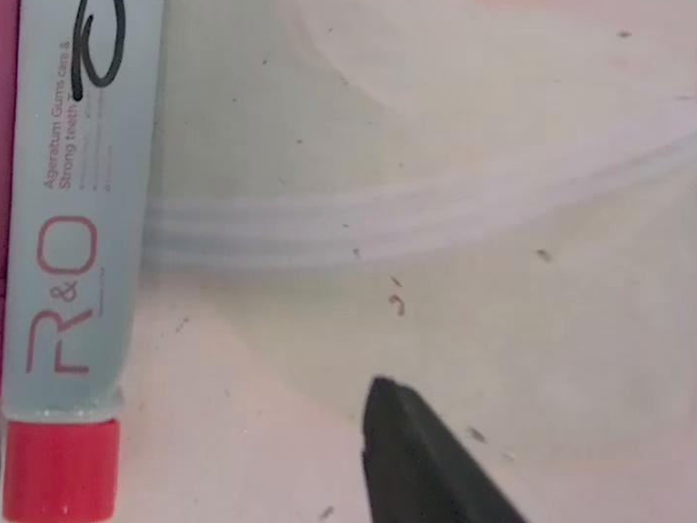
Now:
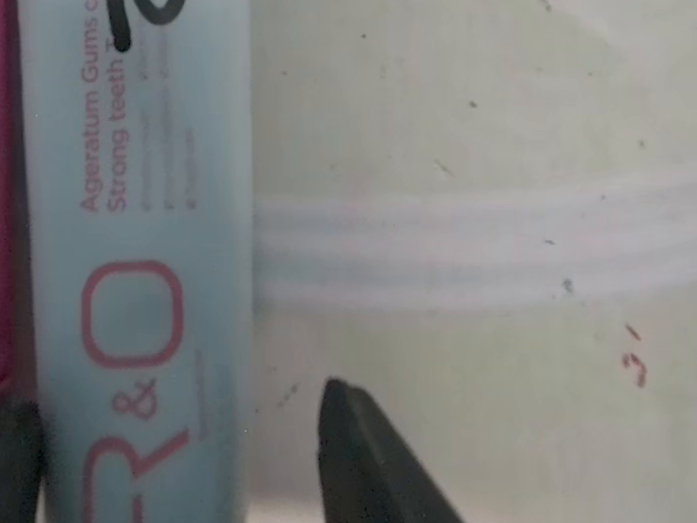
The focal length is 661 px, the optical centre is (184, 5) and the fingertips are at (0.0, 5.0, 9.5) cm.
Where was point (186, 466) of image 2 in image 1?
[89, 328]
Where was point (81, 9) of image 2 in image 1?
[55, 76]
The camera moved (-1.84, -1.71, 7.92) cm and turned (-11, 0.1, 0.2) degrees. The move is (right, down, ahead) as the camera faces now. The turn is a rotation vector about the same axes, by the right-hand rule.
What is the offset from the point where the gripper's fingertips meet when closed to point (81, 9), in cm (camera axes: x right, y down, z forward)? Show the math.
In image 1: (55, 76)
Lens distortion: small, but non-square pixels can throw off triangulation
Depth ≈ 10.4 cm
Right of the camera = (x - centre x) * depth / focal length = (81 - 184) * 10.4 / 661 = -1.6 cm
Down from the camera = (y - centre y) * depth / focal length = (9 - 5) * 10.4 / 661 = 0.1 cm
Offset = (right, down, depth) - fingertips = (-1.6, 0.1, 10.4) - (0.0, 5.0, 9.5) = (-1.6, -4.9, 0.9) cm
Between the fingers? no
